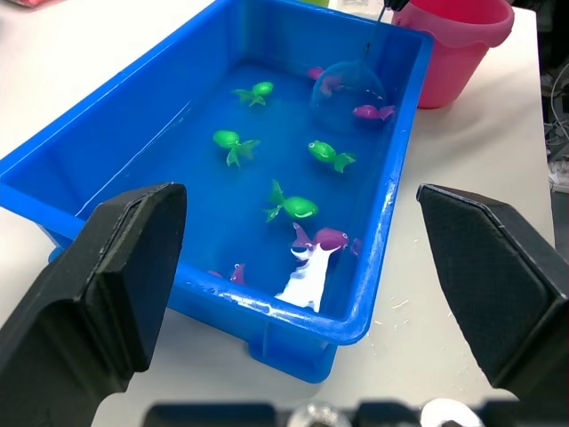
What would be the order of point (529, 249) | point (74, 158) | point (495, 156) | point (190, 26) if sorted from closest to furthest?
point (529, 249), point (74, 158), point (190, 26), point (495, 156)

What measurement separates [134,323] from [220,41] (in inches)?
12.53

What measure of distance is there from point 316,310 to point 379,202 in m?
0.073

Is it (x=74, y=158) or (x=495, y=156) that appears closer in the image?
(x=74, y=158)

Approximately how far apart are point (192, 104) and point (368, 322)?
9.65 inches

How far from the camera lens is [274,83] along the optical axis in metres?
0.367

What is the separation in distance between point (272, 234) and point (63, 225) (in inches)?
5.07

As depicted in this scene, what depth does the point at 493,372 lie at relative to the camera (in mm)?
68

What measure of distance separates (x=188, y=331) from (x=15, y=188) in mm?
126

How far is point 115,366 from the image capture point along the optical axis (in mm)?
63

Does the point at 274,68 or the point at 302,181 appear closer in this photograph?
the point at 302,181

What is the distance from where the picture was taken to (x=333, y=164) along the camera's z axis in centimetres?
29.8

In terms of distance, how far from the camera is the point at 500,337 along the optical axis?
6.5cm

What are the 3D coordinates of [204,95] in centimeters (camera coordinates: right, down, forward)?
(-7.4, -10.7, 32.5)

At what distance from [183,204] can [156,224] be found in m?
0.025

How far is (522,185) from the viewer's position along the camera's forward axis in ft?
1.113

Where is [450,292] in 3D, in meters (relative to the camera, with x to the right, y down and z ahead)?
(0.040, 0.020, 0.084)

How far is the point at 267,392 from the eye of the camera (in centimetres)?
20.5

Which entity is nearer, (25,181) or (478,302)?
(478,302)

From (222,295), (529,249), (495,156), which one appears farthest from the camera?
(495,156)

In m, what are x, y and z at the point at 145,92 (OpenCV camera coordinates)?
(-0.101, -0.087, 0.255)

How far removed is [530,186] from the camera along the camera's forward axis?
340 millimetres

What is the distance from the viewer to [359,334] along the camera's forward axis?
15.0cm
